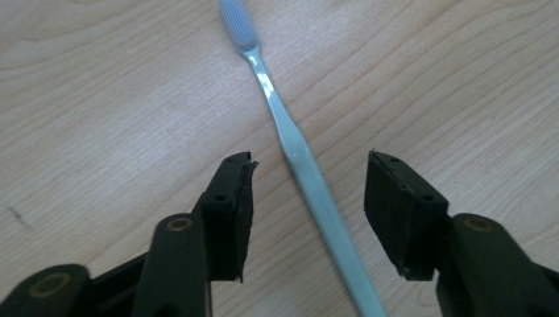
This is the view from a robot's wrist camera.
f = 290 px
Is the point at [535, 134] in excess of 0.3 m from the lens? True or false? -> False
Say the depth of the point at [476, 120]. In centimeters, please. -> 15 cm
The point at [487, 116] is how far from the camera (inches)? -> 6 in
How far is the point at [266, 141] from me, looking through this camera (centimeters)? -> 15 cm
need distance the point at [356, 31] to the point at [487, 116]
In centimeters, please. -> 8 cm
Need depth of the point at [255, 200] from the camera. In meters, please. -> 0.15 m
